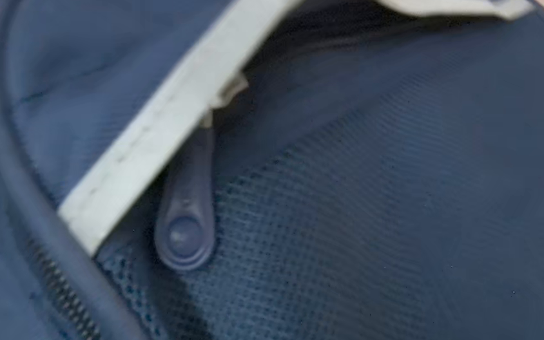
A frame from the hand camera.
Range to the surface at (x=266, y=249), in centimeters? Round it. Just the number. 10
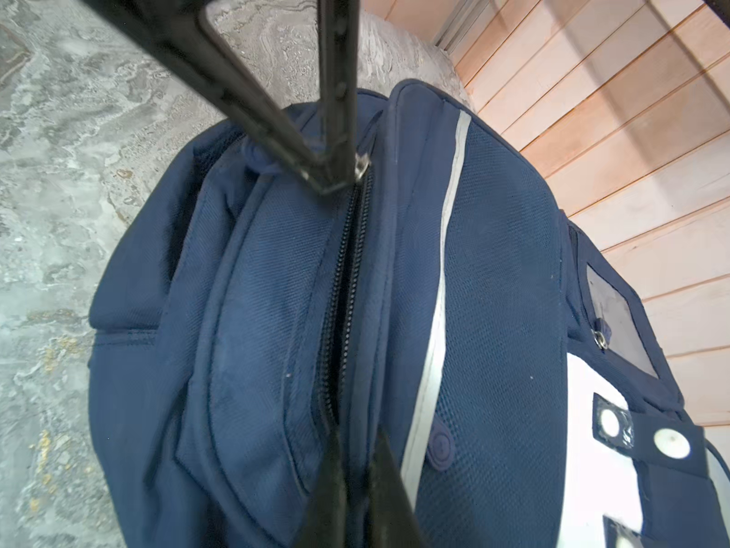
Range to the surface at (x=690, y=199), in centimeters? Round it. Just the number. 39
